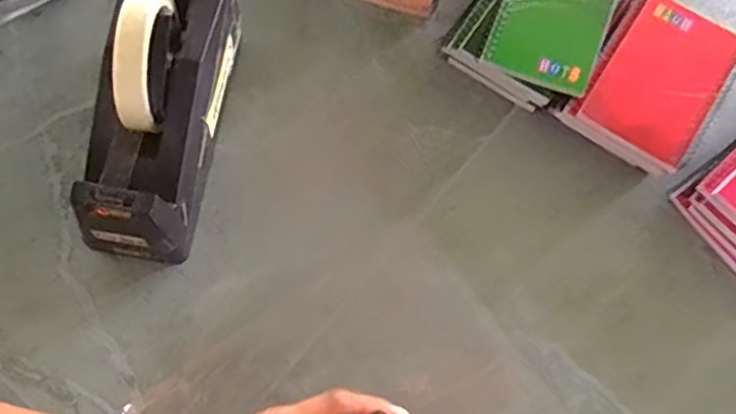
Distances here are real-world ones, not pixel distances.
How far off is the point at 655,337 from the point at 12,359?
0.465m

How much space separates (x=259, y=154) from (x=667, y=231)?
318mm

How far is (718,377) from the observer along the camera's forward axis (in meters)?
0.498

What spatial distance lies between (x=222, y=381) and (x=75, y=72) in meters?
0.279

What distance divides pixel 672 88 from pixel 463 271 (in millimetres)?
211

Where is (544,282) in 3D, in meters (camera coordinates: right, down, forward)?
(0.128, 0.058, 0.510)

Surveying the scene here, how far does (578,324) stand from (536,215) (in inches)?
3.45

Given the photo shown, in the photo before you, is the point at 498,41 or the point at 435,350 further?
the point at 498,41

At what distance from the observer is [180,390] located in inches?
17.60

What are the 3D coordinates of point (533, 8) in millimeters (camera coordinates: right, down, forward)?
(125, -152, 553)

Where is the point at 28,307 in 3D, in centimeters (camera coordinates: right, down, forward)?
(-25.1, 7.5, 45.7)

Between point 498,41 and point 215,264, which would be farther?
point 498,41

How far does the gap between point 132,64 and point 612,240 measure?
371mm

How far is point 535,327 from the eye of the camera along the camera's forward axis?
49.6 cm

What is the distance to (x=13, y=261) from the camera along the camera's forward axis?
46.9 cm

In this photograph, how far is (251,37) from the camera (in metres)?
0.554

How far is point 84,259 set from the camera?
47.3 centimetres

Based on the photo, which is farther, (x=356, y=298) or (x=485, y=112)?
(x=485, y=112)

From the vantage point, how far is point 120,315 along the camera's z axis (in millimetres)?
457

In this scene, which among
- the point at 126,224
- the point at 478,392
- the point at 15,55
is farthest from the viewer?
the point at 15,55

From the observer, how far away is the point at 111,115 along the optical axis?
1.377 feet

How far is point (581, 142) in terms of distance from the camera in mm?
555

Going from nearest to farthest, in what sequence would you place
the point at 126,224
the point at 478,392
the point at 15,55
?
the point at 126,224 → the point at 478,392 → the point at 15,55
